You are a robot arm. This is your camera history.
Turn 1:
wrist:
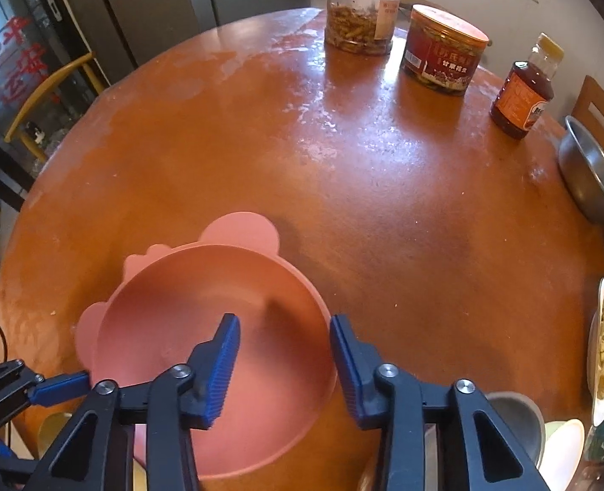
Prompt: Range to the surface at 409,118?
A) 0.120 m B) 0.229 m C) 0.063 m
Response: B)

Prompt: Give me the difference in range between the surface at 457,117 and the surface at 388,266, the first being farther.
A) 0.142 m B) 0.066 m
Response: B)

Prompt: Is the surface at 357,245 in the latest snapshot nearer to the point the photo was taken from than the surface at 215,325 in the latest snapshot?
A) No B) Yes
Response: A)

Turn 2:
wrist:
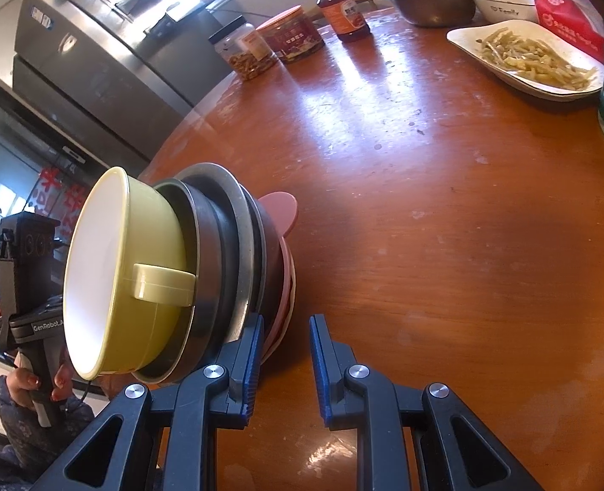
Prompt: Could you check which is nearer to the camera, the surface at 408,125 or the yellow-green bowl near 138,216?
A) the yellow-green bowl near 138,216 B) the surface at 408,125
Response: A)

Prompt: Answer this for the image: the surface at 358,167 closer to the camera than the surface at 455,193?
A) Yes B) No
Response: B)

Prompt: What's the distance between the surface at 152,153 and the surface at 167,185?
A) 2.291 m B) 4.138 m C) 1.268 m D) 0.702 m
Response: C)

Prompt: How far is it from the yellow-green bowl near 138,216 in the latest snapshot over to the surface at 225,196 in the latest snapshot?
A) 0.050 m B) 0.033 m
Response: A)

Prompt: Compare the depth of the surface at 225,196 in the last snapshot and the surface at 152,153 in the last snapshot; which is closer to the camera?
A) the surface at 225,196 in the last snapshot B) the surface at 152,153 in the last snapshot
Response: A)

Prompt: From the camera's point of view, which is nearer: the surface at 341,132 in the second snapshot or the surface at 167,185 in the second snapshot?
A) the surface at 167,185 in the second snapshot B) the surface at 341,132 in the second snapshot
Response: A)

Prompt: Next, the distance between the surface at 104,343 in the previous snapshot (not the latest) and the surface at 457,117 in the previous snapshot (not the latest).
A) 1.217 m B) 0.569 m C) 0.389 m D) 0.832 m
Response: C)

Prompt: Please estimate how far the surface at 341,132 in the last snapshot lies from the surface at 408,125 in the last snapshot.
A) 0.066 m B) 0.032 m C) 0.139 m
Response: A)

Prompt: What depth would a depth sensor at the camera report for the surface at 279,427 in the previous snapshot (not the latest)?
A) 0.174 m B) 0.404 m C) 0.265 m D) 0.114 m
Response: D)

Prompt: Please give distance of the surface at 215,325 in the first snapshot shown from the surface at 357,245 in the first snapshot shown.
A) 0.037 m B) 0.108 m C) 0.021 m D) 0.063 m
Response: B)

